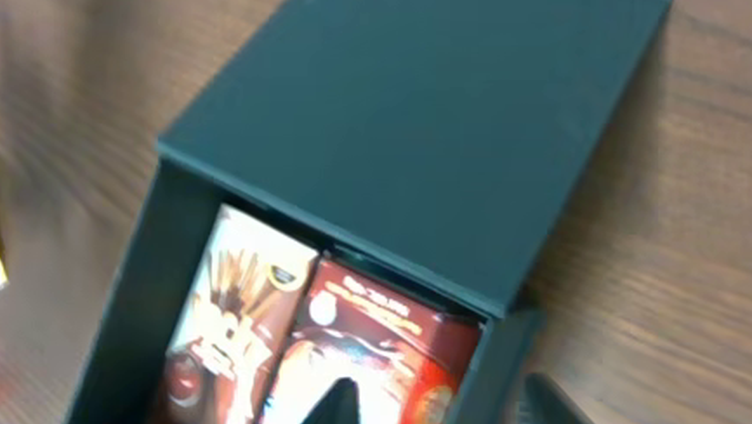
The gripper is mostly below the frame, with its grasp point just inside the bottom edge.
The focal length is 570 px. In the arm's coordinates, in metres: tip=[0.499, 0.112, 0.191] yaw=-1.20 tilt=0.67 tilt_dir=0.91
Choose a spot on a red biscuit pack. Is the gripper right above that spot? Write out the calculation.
Red biscuit pack: at (376, 337)
Going straight down, the gripper lands at: (581, 332)
Gap right in the image ≈ -0.072 m
Gap up in the image ≈ 0.001 m
Image right, in the arm's axes = (cos(yaw), sin(yaw)) = (cos(-1.20), sin(-1.20)) = (0.362, -0.932)
Image up, in the arm's axes = (-sin(yaw), cos(yaw)) = (0.932, 0.362)
Move = gap right × image right + gap up × image up = -0.072 × (0.362, -0.932) + 0.001 × (0.932, 0.362) = (-0.025, 0.067) m
New position = tip + move = (0.499, 0.112) + (-0.025, 0.067) = (0.474, 0.179) m
Distance to move = √((-0.025)² + 0.067²) = 0.072 m
Lined up (within 0.02 m)? 0.072 ≥ 0.02, so no
